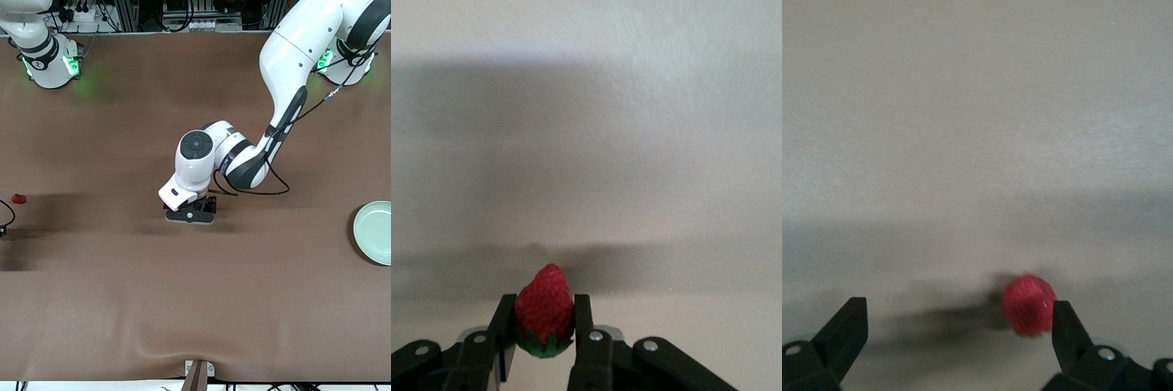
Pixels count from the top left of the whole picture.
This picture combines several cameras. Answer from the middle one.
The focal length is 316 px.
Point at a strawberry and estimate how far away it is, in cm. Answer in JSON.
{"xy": [545, 307], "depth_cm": 13.6}
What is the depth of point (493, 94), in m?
0.143
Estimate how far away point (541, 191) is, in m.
0.160
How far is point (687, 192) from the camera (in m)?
0.161
